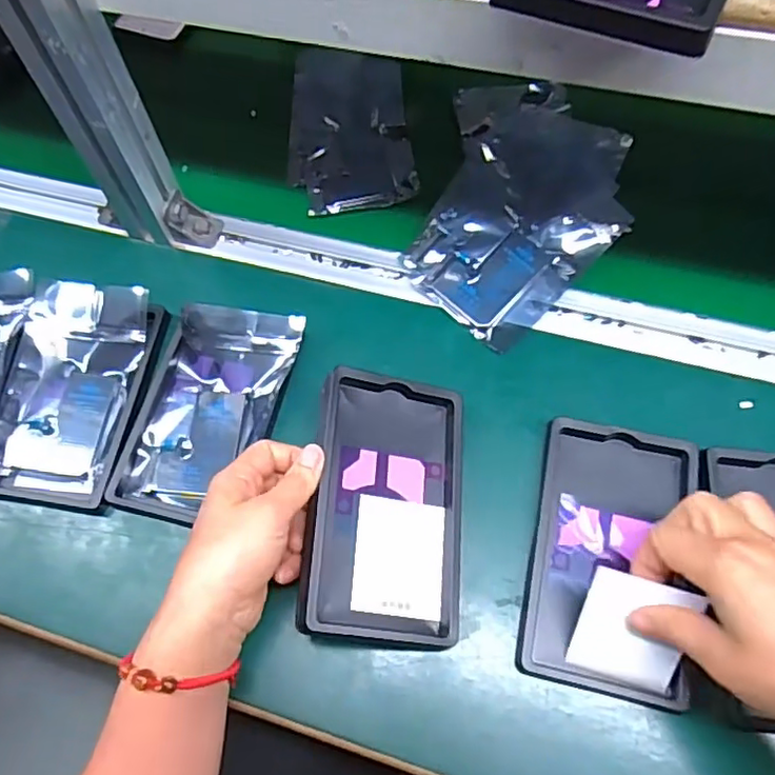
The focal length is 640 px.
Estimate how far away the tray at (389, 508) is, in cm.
39.3
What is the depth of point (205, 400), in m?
0.430
